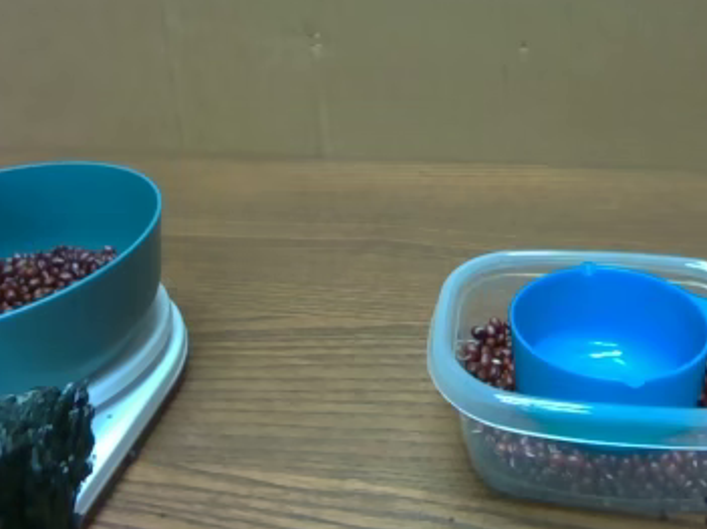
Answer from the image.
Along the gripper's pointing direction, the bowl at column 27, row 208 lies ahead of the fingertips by 277 millimeters.
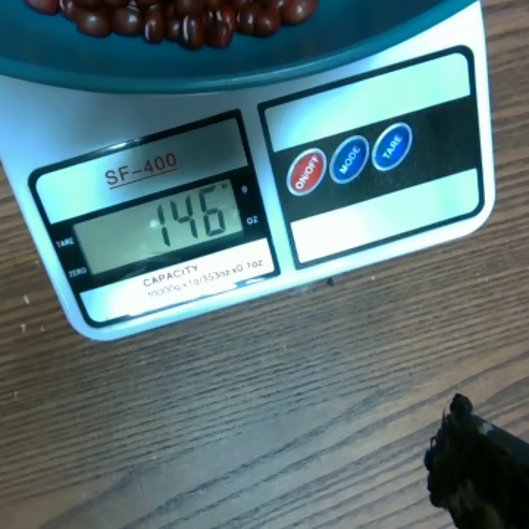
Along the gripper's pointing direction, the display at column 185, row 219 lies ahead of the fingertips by 75 millimeters.
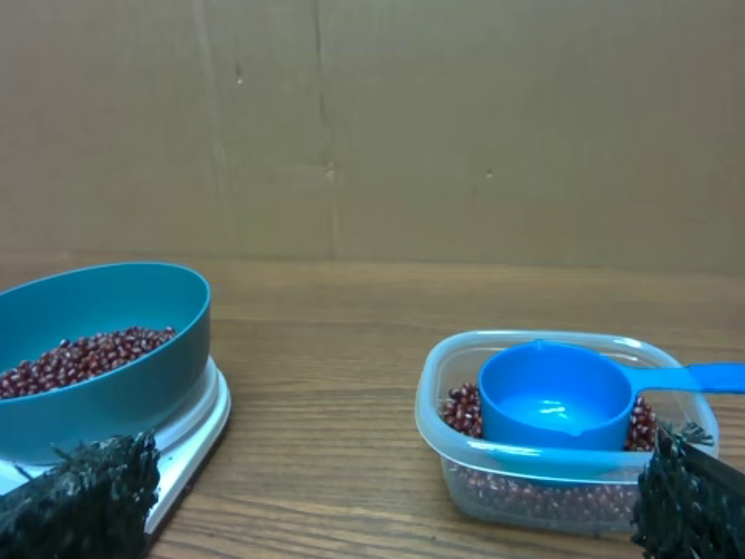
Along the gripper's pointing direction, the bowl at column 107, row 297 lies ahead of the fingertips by 277 millimeters.
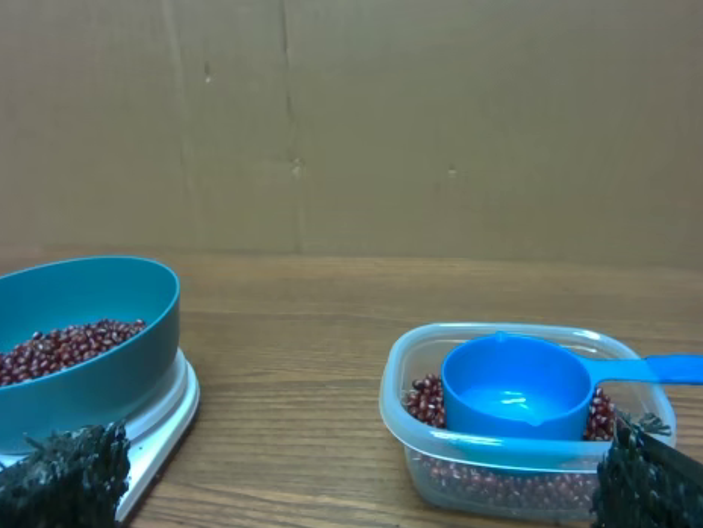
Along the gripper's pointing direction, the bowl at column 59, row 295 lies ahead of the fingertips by 271 millimeters.
